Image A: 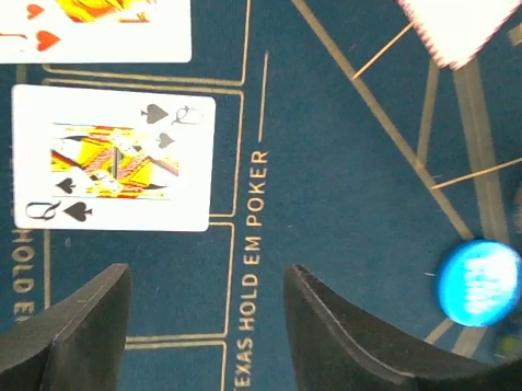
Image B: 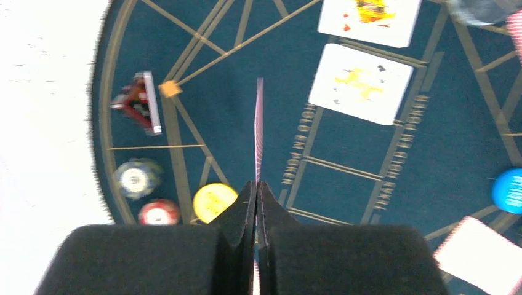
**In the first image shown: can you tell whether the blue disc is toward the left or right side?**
Right

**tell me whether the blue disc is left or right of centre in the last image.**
Right

